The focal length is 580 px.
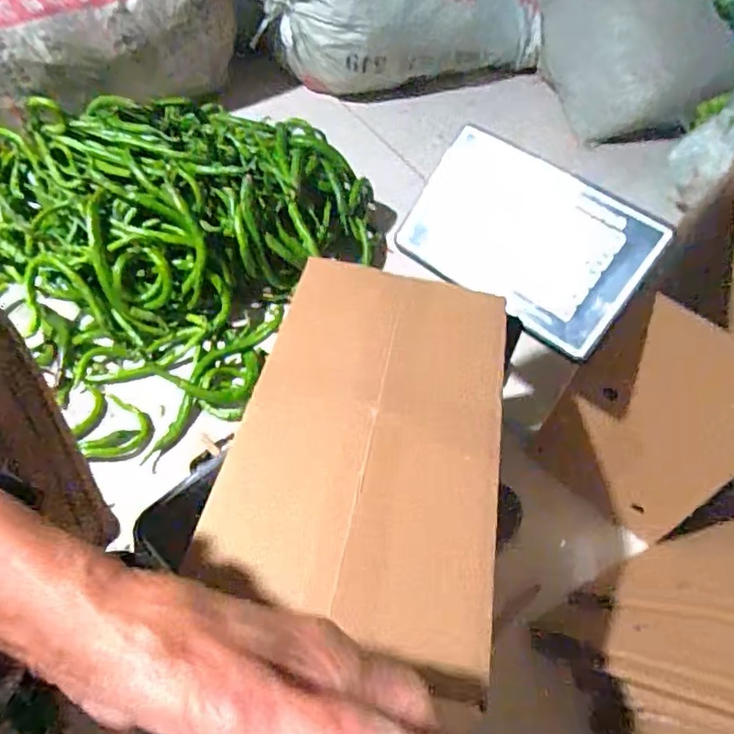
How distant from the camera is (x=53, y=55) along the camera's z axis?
106.5 centimetres

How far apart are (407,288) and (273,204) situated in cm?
51.5

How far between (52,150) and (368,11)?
2.763 feet

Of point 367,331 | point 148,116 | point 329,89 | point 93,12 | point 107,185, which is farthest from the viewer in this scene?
point 329,89

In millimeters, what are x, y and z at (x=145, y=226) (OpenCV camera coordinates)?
(-327, -208, 850)

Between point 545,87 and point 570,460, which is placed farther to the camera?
point 545,87

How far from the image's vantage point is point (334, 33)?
4.425 ft

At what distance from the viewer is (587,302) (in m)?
0.56

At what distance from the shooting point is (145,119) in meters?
0.93

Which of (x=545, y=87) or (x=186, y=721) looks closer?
(x=186, y=721)

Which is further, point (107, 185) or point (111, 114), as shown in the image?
point (111, 114)

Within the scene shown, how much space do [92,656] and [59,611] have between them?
1.9cm

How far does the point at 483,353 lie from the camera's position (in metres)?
0.48

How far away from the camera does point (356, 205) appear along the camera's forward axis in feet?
3.51

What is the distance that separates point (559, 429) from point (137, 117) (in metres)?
0.82

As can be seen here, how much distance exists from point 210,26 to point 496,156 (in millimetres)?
896

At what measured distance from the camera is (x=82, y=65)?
1.09 meters

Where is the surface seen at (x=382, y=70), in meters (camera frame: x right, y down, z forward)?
(0.039, -0.749, 1.453)

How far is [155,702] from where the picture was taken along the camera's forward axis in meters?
0.18

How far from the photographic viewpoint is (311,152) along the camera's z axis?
3.331ft

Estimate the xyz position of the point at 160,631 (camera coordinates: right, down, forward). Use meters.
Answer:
(-0.068, 0.087, 0.193)

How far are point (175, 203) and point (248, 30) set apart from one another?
32.28 inches

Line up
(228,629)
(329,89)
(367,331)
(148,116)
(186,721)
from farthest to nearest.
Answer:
(329,89) > (148,116) > (367,331) > (228,629) > (186,721)
